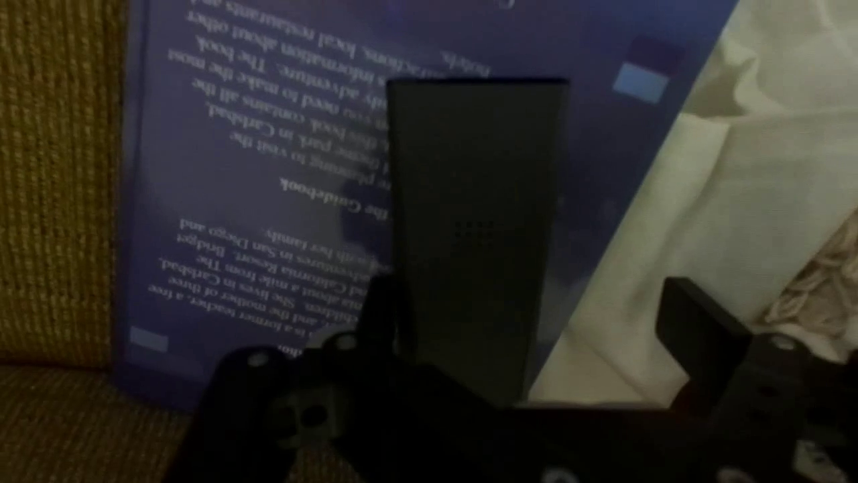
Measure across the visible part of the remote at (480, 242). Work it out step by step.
Actual span ~ 4.6 cm
Endpoints: (392, 242), (549, 242)
Span in pixels = 549 - 392 = 157 px
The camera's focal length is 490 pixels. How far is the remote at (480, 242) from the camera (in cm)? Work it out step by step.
Distance = focal length * actual span / span in pixels = 490 * 4.6 / 157 = 14.4 cm
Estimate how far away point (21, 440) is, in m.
0.171
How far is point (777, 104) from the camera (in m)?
0.154
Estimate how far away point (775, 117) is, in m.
0.138
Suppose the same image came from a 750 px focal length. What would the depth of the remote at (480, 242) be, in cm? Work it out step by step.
Distance = focal length * actual span / span in pixels = 750 * 4.6 / 157 = 22.0 cm
